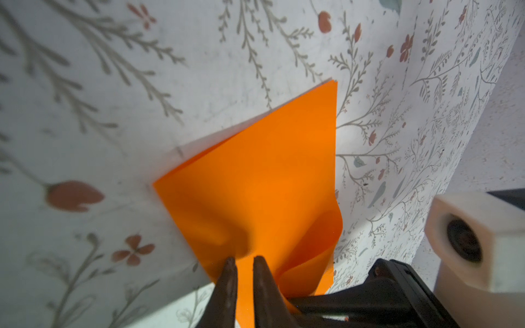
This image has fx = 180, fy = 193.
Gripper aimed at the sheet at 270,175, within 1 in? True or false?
False.
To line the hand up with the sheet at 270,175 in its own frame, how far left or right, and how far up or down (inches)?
0.5 in right, 1.6 in up.
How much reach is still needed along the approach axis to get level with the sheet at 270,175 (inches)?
~0.6 in.
